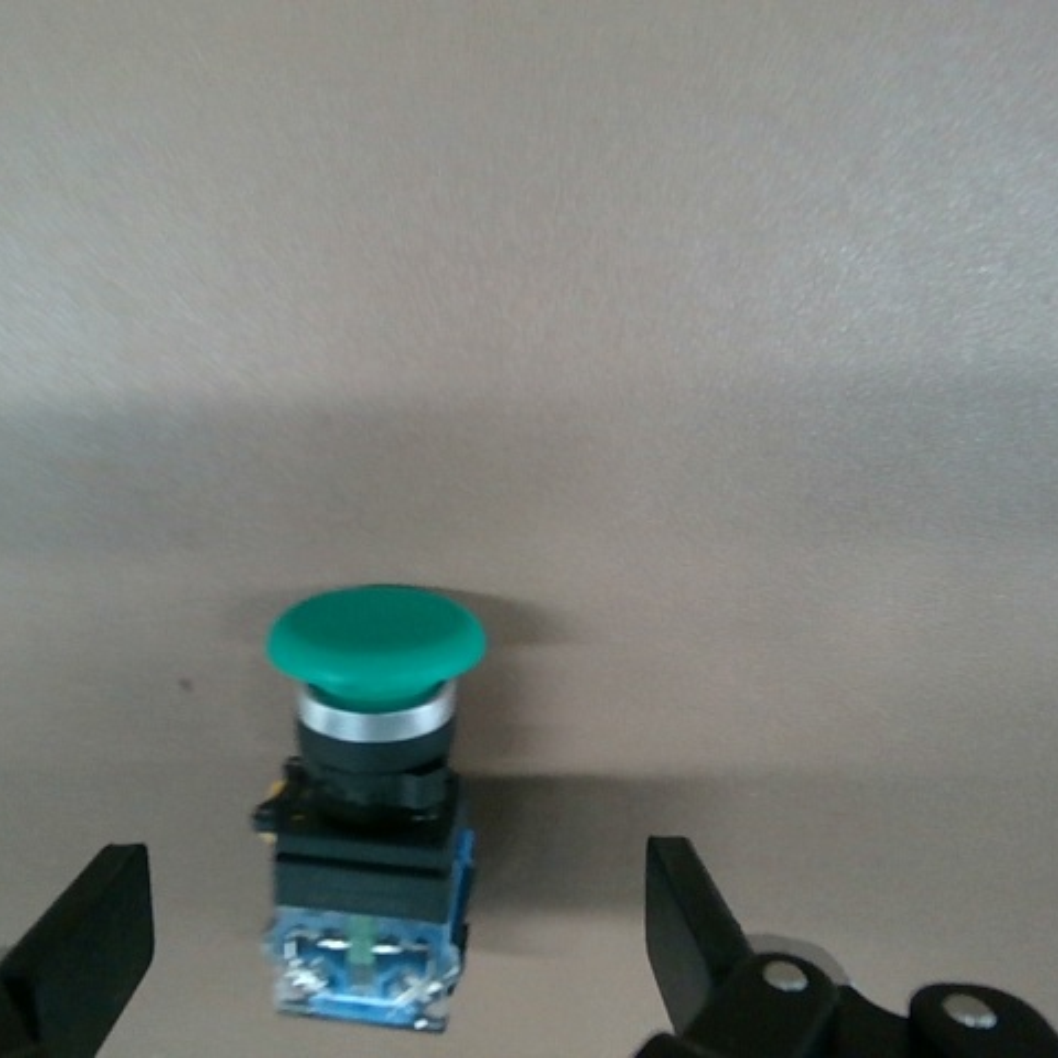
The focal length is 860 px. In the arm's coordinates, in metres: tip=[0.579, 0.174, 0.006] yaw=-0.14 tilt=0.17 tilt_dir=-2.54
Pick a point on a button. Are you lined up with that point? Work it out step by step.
Button: pixel (373, 821)
Where the gripper would land: (403, 861)
Gap right in the image: about -0.003 m
Gap up in the image: about 0.014 m
Image right, in the arm's axes = (cos(yaw), sin(yaw)) = (cos(-0.14), sin(-0.14)) = (0.990, -0.140)
Image up, in the arm's axes = (-sin(yaw), cos(yaw)) = (0.140, 0.990)
Move = gap right * image right + gap up * image up = -0.003 * (0.990, -0.140) + 0.014 * (0.140, 0.990) = (-0.001, 0.014) m
Goal = tip + move = (0.579, 0.174) + (-0.001, 0.014) = (0.578, 0.188) m
Distance to move = sqrt((-0.001)^2 + 0.014^2) = 0.014 m
Lined up (within 0.02 m)? 0.014 < 0.02, so yes
